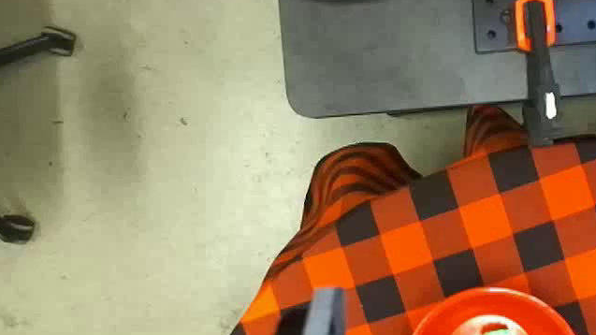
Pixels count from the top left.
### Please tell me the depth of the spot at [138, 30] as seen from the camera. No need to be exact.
1.6 m

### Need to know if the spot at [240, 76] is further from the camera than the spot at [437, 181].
yes

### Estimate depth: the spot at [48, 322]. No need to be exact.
1.7 m

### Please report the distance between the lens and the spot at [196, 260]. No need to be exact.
1.6 m

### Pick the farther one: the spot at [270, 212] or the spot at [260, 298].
the spot at [270, 212]

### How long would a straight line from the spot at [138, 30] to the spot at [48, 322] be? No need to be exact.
0.7 m

